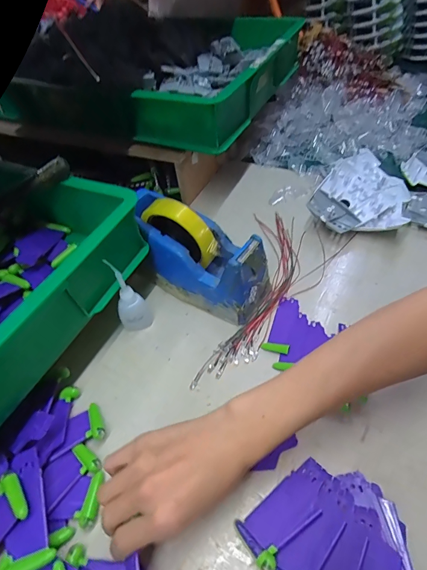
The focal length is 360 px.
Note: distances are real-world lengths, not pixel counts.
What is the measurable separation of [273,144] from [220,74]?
0.479 feet

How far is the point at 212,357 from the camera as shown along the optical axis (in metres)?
0.400

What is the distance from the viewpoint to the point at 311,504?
0.294 meters

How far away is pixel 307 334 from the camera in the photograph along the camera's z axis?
0.407 metres

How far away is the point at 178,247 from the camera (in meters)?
0.409

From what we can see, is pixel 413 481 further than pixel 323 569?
Yes

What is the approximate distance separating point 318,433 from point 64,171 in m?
0.382

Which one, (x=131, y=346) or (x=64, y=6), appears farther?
(x=64, y=6)

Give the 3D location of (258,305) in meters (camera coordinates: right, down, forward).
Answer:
(0.055, 0.025, 0.434)

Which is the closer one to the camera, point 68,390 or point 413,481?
point 413,481

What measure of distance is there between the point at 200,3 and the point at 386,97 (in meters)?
0.441

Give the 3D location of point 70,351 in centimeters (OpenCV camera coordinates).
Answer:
(-15.8, 7.3, 39.3)

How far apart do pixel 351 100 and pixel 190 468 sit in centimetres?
65.4

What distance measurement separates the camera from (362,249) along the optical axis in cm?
48.7

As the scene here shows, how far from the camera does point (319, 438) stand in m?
0.337

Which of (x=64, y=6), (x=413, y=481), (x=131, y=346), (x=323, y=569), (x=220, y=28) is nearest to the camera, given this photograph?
(x=323, y=569)

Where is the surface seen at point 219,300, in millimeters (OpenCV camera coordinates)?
(7, 18, 416)

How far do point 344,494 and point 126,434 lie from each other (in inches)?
8.16

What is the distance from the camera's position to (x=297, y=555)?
0.272m

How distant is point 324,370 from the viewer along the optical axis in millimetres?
283

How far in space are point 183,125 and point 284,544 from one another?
0.486m

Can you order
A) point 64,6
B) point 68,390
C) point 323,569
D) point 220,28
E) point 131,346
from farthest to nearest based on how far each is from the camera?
1. point 64,6
2. point 220,28
3. point 131,346
4. point 68,390
5. point 323,569

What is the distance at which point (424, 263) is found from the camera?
471mm
